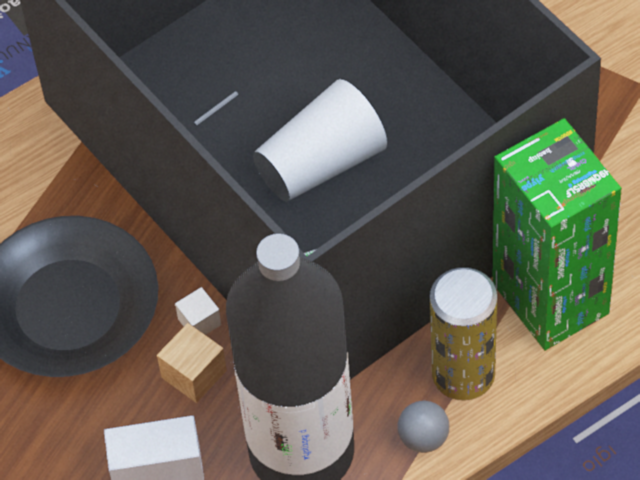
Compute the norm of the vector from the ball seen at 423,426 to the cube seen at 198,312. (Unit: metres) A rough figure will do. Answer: 0.2
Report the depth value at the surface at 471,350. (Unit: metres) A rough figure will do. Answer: 2.0
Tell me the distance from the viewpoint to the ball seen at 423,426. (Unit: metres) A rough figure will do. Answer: 2.1
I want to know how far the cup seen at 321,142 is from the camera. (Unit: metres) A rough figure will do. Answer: 2.2
